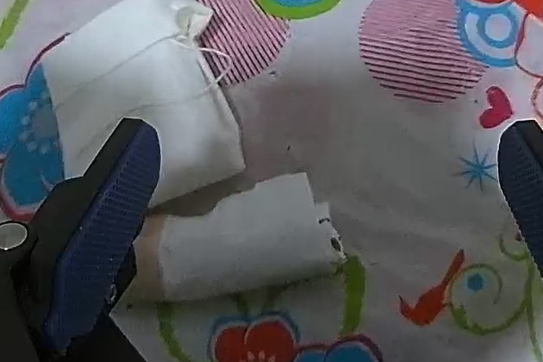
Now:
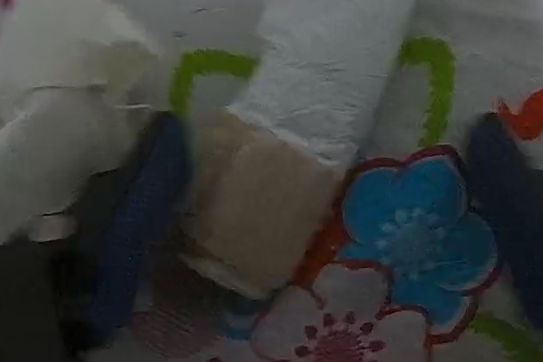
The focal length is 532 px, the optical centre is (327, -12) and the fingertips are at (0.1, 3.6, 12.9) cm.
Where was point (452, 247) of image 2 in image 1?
out of view
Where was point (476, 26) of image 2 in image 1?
[380, 241]
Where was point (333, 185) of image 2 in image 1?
out of view
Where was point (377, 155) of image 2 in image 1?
[310, 341]
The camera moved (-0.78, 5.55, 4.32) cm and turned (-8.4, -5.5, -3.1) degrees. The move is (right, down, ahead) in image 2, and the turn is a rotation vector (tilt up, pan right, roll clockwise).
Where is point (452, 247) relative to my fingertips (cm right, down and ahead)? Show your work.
In image 1: out of view, so can't triangulate
Estimated depth ~ 10.9 cm
Right of the camera ~ 2.8 cm
Down from the camera ~ 5.9 cm
From the fingertips = (right, down, depth) - fingertips = (2.8, 5.9, 10.9) - (0.1, 3.6, 12.9) = (2.7, 2.3, -2.0) cm
Would the fingertips close on that exact spot? maybe
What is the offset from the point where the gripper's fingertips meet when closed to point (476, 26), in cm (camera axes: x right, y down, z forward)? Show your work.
In image 1: (380, 241)
Lens distortion: too large to triangulate
Estimated depth ~ 13.8 cm
Right of the camera = (x - centre x) * depth / focal length = (476 - 327) * 13.8 / 532 = 3.9 cm
Down from the camera = (y - centre y) * depth / focal length = (26 - (-12)) * 13.8 / 532 = 1.0 cm
From the fingertips = (right, down, depth) - fingertips = (3.9, 1.0, 13.8) - (0.1, 3.6, 12.9) = (3.8, -2.6, 0.9) cm
Would the fingertips close on that exact spot? no
